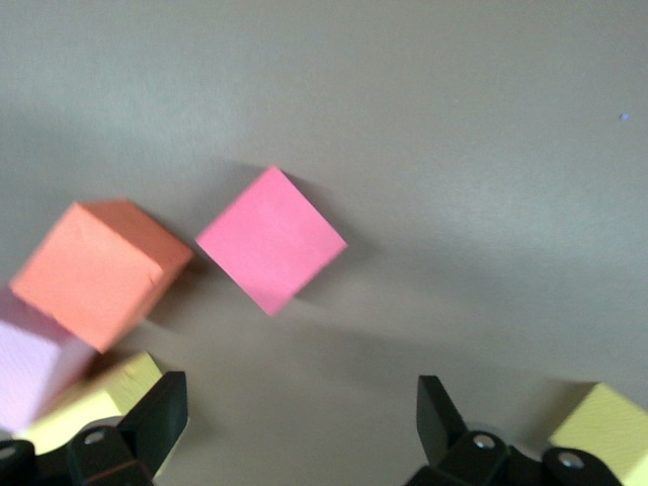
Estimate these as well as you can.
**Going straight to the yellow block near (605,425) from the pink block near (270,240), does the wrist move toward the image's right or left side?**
right

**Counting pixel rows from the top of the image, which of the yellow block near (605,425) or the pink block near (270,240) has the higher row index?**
the yellow block

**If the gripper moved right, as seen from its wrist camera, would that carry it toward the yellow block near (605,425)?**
yes

